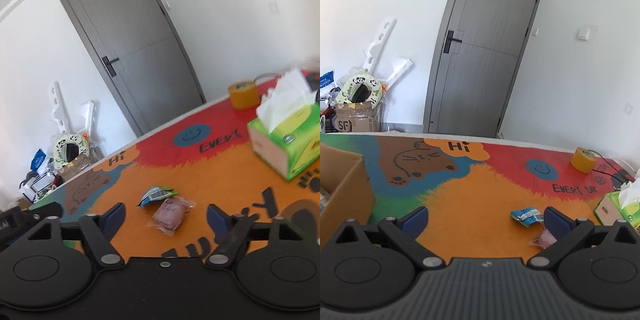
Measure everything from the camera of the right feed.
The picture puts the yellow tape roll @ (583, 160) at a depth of 0.488 m.
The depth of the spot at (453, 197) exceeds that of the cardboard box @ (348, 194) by 0.154 m.
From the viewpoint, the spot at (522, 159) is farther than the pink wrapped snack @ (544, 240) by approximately 0.230 m.
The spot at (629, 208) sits 0.278 m from the camera.
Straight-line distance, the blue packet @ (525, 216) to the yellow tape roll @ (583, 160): 0.335 m.
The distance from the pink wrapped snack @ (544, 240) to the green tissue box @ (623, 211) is 0.198 m.
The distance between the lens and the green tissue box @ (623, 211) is 0.273 m.
